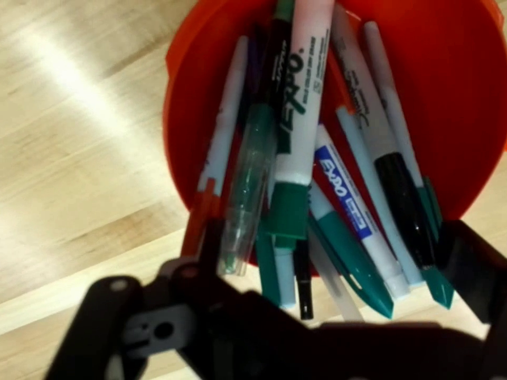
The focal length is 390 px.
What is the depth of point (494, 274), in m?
0.124
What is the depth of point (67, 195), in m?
0.250
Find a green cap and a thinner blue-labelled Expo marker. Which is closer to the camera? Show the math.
Green cap: at (288, 214), depth ~ 15.1 cm
Thinner blue-labelled Expo marker: at (372, 239), depth ~ 17.1 cm
Comparison: 15.1 < 17.1
Answer: green cap
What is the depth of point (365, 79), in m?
0.176
